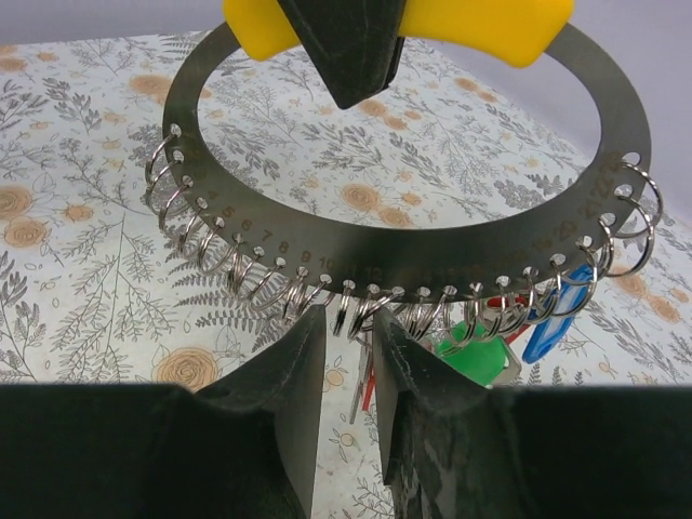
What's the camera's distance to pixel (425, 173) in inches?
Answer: 18.8
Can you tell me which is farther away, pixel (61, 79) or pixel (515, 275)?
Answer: pixel (61, 79)
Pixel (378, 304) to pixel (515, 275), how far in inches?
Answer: 1.8
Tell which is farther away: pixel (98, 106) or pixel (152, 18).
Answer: pixel (152, 18)
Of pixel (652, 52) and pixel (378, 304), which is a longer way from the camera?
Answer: pixel (652, 52)
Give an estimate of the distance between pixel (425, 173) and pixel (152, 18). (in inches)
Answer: 17.3
